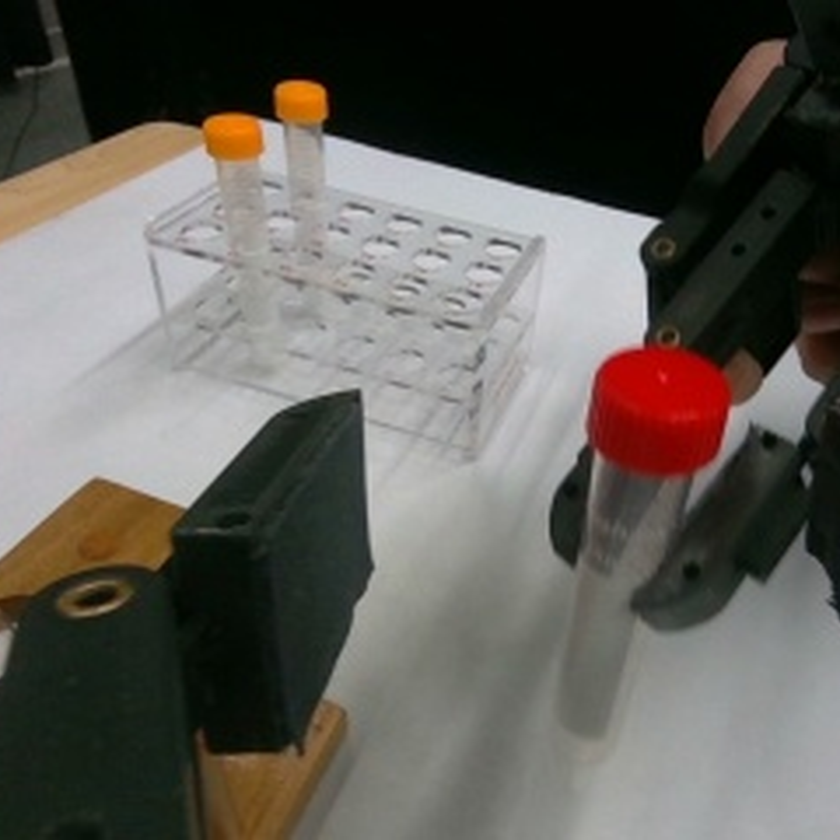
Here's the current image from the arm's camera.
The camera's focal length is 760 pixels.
The red cap seen at 663,397 is roughly 20 mm across.
The camera sees the red cap seen at 663,397 at a depth of 113 mm.
